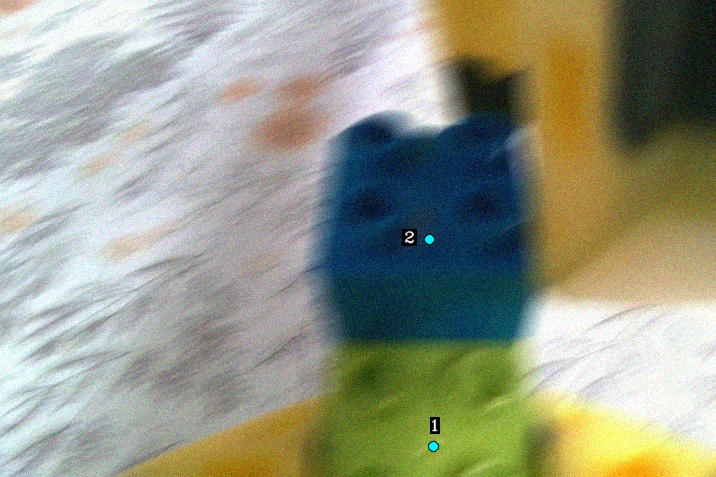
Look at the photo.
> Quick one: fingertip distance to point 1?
2.3 cm
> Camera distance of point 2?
7.1 cm
